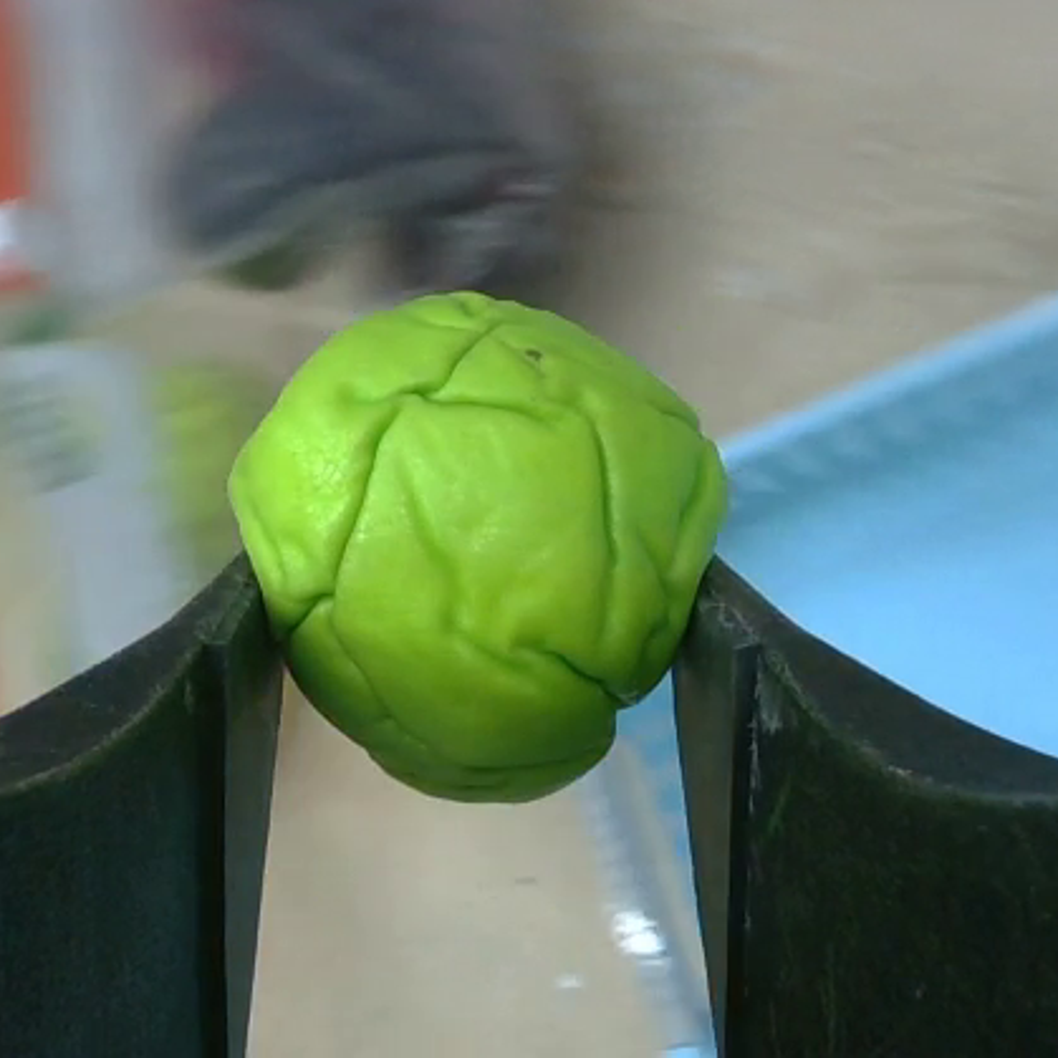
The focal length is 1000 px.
Prompt: The bumpy green fruit at (478, 501): how wide?
1. 3.1 cm 2. 1.0 cm 3. 1.7 cm 4. 5.7 cm
Response: 4. 5.7 cm

